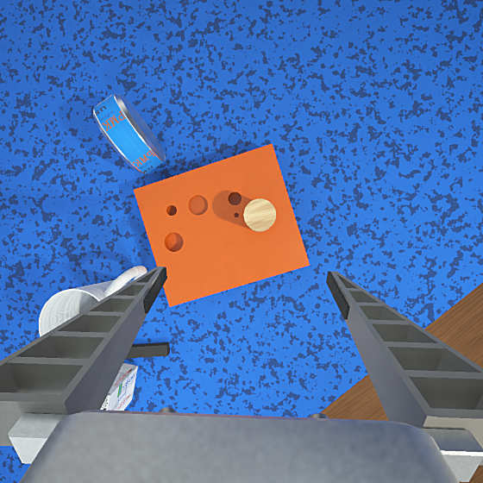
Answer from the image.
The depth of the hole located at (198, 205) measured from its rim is 0.005 m.
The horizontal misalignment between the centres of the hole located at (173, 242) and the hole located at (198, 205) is 0.053 m.
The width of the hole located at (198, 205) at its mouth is 0.024 m.
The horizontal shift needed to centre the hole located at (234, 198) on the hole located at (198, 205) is 0.044 m.
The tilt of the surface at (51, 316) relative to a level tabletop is 87°.
